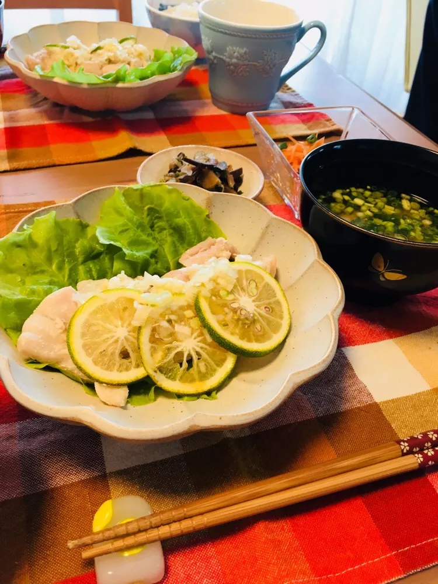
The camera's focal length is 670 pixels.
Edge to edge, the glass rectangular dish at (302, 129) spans 9.9 centimetres.
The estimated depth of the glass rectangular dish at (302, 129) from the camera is 60.9 centimetres.
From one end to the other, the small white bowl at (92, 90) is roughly 16.2 centimetres.
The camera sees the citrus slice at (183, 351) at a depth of 34.4 centimetres.
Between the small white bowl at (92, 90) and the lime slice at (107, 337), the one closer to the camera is the lime slice.
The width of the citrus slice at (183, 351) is 5.0 centimetres.
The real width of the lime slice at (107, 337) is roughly 4.8 centimetres.
